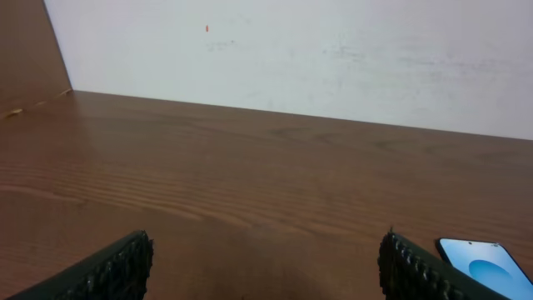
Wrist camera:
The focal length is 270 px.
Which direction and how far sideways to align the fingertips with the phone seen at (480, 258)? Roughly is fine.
right by 23 centimeters
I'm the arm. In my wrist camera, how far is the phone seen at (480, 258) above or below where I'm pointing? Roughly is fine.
down by 17 centimeters
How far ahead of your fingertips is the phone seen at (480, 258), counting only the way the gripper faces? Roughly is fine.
approximately 14 centimeters
